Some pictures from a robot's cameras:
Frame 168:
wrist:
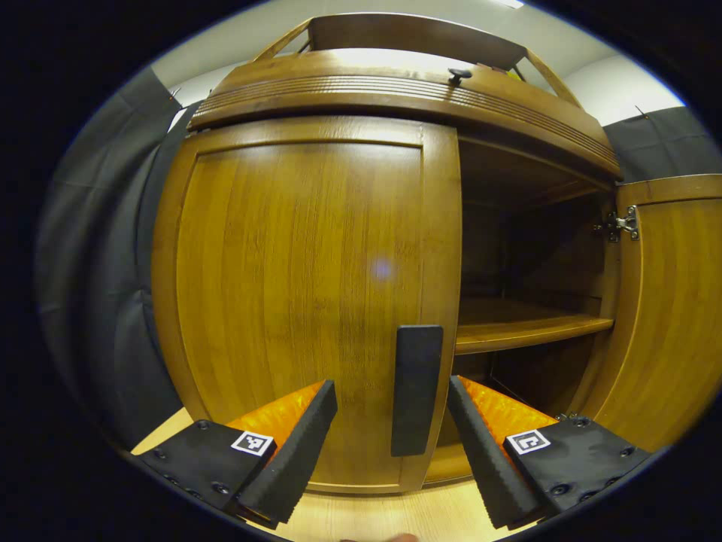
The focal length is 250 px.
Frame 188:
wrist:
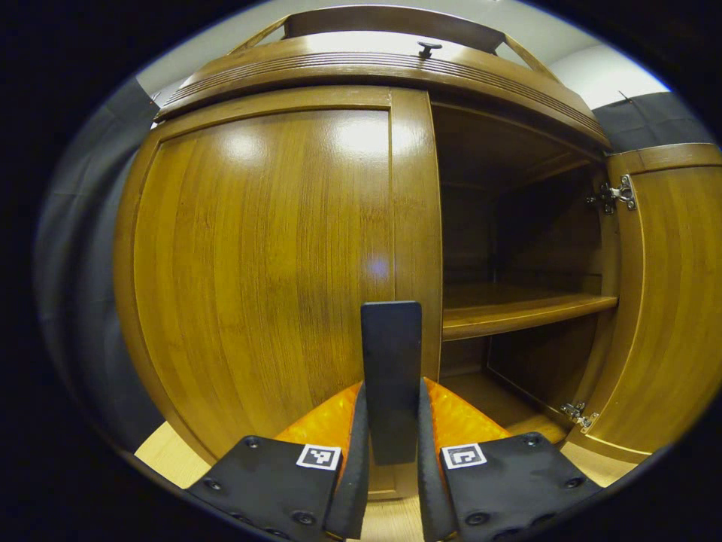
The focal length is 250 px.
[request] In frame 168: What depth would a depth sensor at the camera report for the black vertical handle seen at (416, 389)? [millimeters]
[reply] 144 mm
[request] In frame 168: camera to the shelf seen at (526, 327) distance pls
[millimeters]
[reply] 216 mm
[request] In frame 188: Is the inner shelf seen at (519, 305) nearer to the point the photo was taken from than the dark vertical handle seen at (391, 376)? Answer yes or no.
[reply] No
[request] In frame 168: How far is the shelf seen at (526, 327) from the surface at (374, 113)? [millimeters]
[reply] 295 mm
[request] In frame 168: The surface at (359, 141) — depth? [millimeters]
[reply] 170 mm
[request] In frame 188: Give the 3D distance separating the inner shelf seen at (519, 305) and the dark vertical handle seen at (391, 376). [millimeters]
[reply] 182 mm
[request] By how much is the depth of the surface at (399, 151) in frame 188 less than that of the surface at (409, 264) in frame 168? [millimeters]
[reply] 31 mm
